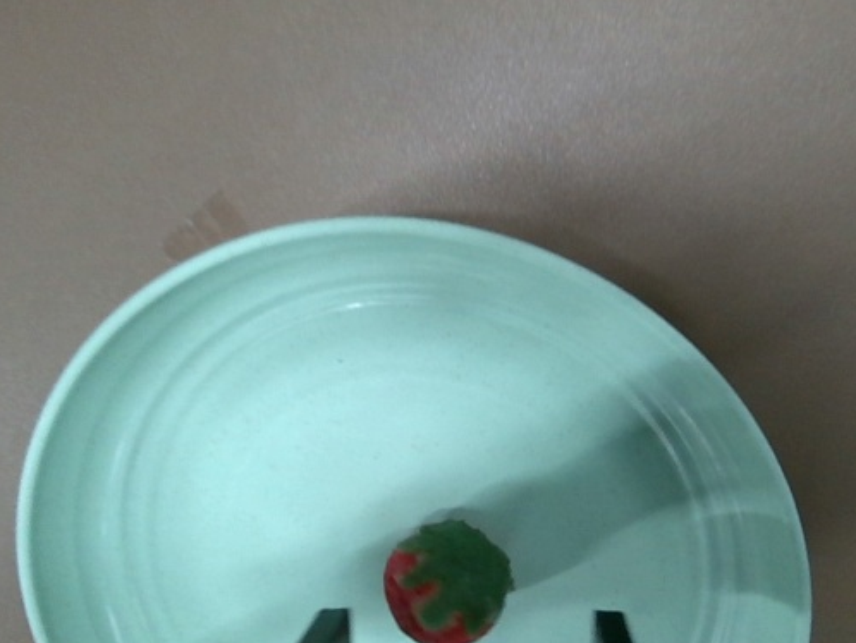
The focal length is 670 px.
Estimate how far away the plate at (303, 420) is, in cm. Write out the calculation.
Physical span ≈ 18.4 cm
Opposite edges: (18, 507), (794, 507)
Apparent span = 794 − 18 = 776 px
Distance from the camera = focal length × physical span / apparent span = 670 × 18.4 / 776 = 15.9 cm
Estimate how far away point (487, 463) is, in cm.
17.0
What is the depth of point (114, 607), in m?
0.182
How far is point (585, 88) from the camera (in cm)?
14.9
